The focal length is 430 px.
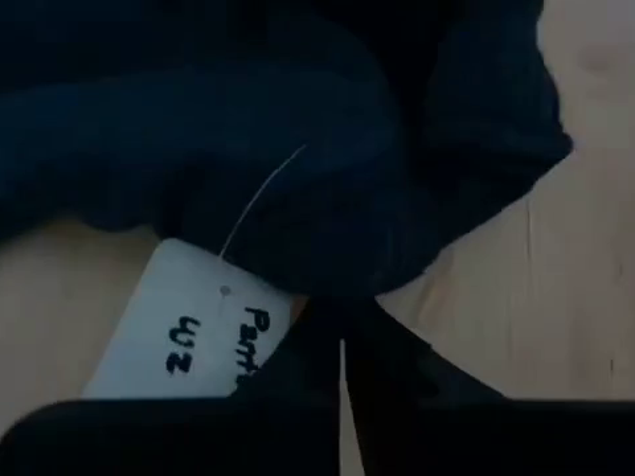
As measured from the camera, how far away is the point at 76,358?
0.124 m

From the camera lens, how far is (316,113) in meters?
0.133

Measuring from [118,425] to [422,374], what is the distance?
45 millimetres

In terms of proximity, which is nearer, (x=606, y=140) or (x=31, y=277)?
(x=31, y=277)

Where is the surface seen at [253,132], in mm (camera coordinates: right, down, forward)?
(-19, -31, 126)

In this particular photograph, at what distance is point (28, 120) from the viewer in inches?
4.75

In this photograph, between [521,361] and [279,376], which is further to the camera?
[521,361]

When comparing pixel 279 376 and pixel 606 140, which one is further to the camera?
pixel 606 140

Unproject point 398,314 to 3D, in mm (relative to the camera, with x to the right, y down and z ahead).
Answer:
(27, 26, 145)

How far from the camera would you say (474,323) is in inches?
5.85

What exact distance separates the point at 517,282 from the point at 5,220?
16.8cm

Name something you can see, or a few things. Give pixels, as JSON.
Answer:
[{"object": "white tag", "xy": [200, 328]}]

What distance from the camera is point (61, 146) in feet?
0.387

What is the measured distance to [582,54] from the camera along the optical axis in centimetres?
19.0

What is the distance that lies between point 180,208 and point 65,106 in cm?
4.6

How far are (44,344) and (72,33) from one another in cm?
9.7

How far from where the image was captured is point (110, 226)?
12.7cm

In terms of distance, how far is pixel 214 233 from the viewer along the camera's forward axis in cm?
12.0
